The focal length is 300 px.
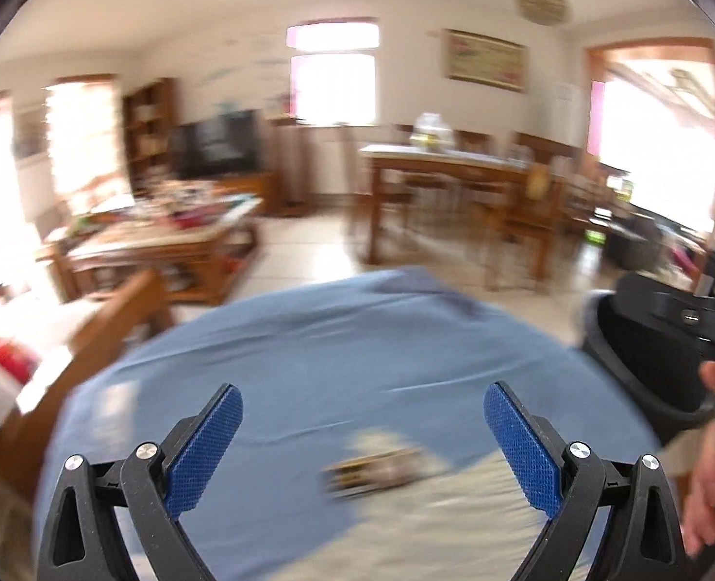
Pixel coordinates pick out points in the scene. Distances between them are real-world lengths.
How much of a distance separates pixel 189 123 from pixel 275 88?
3.681ft

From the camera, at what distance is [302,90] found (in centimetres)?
276.0

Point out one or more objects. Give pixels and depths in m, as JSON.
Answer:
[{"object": "blue cloth", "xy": [334, 360], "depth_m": 0.259}, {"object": "white cloth", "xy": [407, 540], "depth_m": 0.127}, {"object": "small crumpled wrapper", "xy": [373, 472], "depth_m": 0.168}]

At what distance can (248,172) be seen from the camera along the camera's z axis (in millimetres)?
2992

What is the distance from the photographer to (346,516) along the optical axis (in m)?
0.142

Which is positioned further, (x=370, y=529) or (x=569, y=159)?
(x=569, y=159)

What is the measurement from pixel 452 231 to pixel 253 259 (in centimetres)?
170.4

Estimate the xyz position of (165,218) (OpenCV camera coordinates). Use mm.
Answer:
(-1248, -485, 1633)

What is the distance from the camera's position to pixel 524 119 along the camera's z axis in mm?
2595

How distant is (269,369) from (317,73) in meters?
3.511

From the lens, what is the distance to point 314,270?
77.55 inches

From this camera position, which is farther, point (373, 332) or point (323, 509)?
point (373, 332)

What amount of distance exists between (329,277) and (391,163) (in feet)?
2.610

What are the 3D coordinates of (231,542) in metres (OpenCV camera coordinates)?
(-0.076, 0.147, 0.119)

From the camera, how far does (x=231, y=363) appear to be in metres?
0.253

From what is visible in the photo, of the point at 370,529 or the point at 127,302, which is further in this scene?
the point at 127,302

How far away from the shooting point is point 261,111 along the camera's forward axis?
288.6cm

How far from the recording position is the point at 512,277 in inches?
72.95
